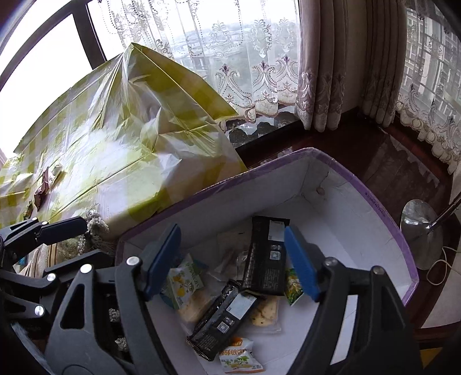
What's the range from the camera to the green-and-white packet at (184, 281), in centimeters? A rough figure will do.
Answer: The camera is 22 cm from the green-and-white packet at (184, 281).
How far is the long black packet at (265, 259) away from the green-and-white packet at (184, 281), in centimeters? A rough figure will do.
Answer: Looks like 12 cm.
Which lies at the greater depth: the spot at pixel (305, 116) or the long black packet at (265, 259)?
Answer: The spot at pixel (305, 116), it's more distant.
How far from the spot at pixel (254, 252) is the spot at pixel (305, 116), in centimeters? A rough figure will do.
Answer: approx 94 cm
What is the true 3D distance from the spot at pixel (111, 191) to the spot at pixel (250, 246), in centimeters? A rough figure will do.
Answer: That's roughly 22 cm.
